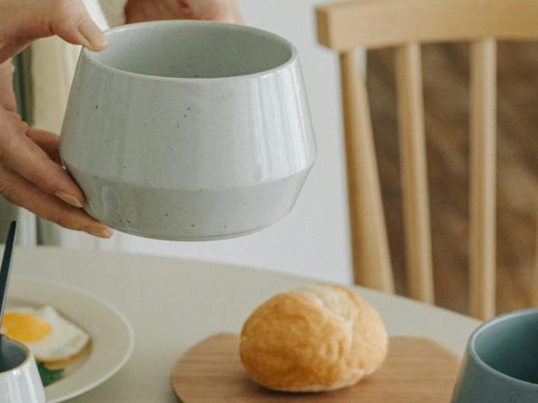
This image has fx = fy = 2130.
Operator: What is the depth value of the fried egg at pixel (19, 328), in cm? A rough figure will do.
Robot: 155 cm
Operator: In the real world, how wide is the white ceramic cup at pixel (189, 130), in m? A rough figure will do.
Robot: 0.14 m
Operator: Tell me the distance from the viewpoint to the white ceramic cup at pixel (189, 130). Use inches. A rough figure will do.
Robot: 48 in
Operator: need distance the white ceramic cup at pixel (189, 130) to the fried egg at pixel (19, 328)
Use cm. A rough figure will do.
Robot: 38 cm
